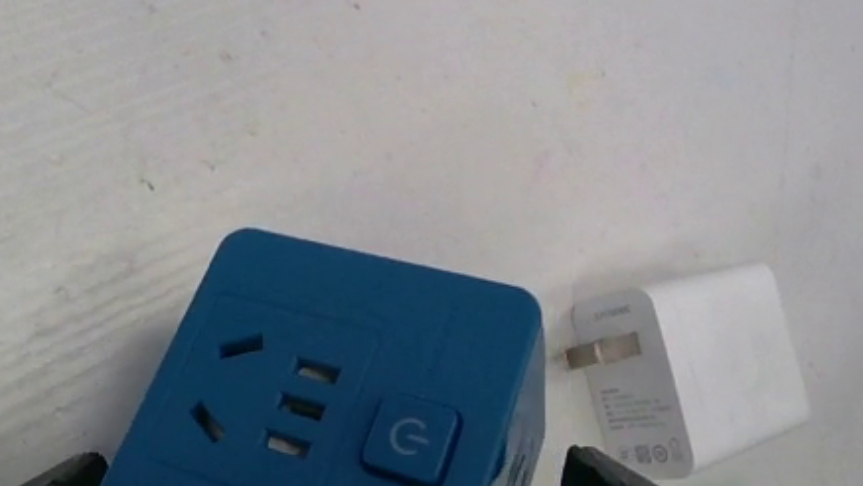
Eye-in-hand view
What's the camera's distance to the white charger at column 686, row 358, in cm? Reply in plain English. The distance from the camera to the white charger at column 686, row 358 is 20.7 cm.
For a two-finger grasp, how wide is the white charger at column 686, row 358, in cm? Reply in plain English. The physical width of the white charger at column 686, row 358 comes out to 6.1 cm.
